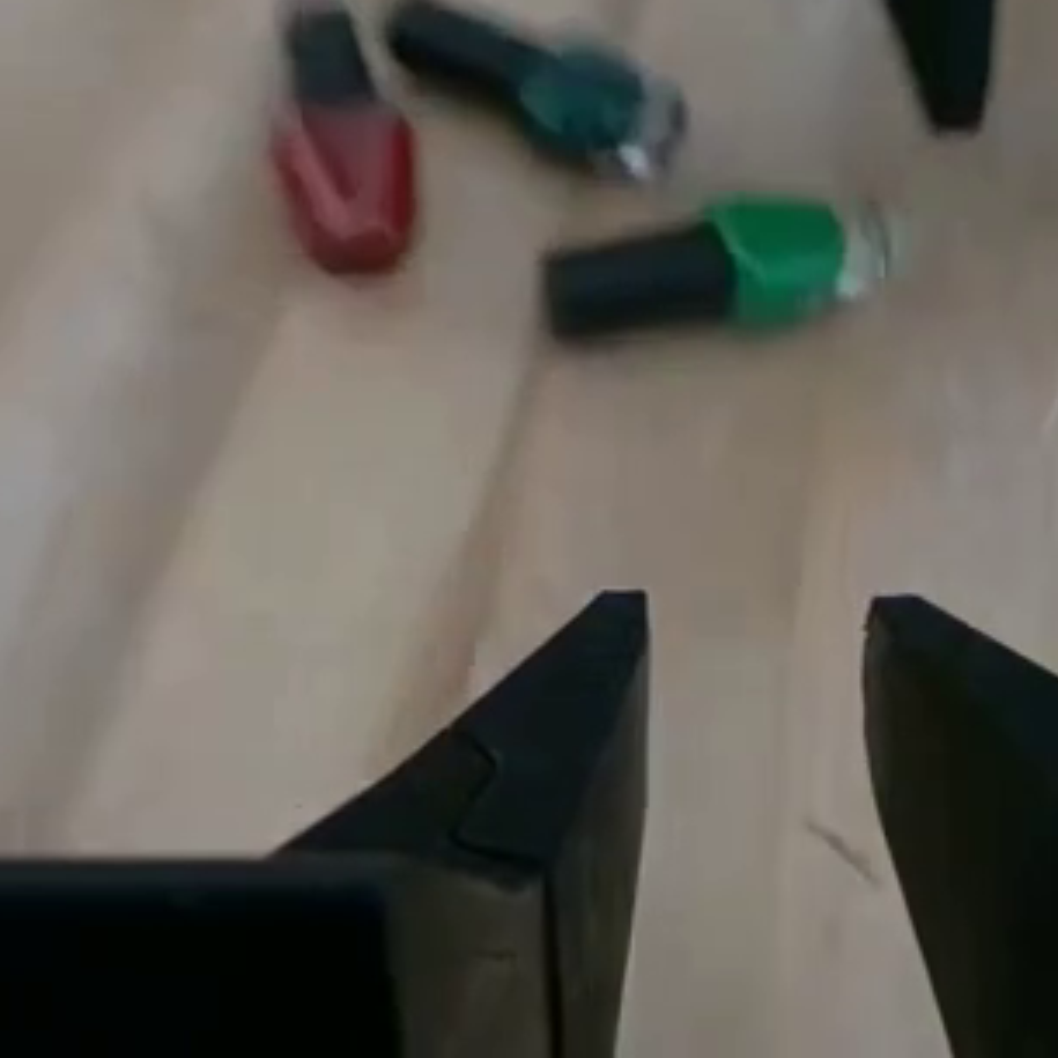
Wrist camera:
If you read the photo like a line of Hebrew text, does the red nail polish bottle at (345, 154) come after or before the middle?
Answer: After.
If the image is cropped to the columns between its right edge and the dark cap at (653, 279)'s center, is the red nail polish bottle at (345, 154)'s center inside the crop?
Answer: No.
